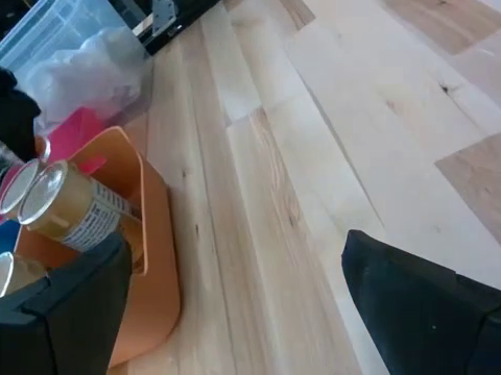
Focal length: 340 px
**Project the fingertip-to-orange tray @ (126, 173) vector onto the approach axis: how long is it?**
About 26.2 centimeters.

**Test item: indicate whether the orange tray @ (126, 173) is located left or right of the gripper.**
Left.

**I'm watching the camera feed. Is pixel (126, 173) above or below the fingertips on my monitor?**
Above.

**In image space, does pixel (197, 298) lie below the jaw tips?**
Yes.

